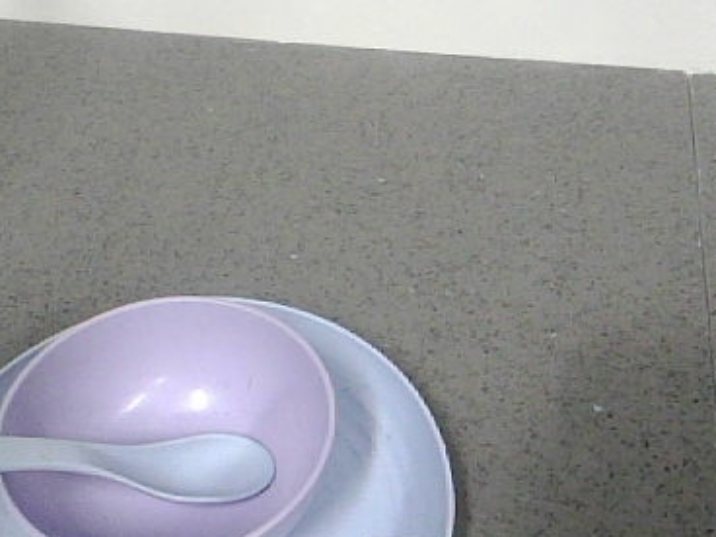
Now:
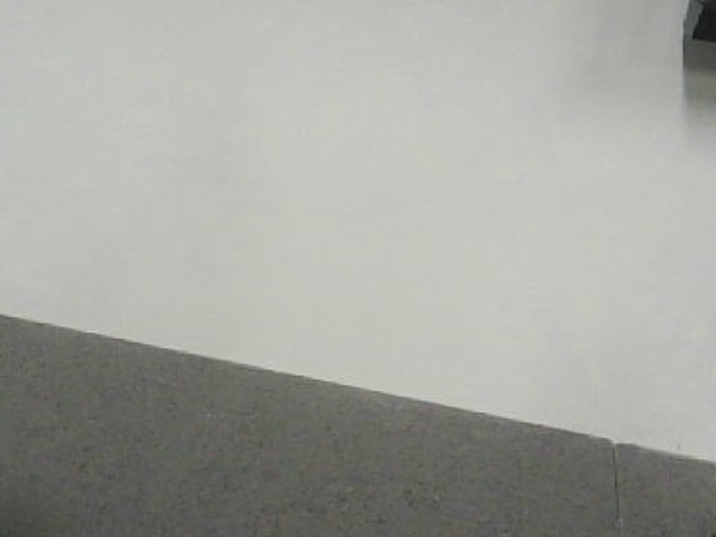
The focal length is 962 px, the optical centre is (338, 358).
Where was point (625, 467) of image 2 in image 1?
[702, 104]
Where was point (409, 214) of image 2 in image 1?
out of view
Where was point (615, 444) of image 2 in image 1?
[690, 76]
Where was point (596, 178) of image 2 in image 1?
out of view
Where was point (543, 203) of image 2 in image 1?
out of view
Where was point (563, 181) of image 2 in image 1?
out of view
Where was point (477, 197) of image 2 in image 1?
out of view
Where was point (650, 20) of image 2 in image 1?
out of view
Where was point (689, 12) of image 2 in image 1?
out of view
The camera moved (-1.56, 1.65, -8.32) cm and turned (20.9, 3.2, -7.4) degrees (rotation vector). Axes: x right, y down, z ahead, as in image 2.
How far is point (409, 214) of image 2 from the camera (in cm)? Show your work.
Match in image 1: out of view, so can't triangulate
Depth by eye ~ 70.9 cm
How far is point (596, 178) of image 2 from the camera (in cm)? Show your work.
Match in image 1: out of view, so can't triangulate
Depth by eye ~ 66.9 cm
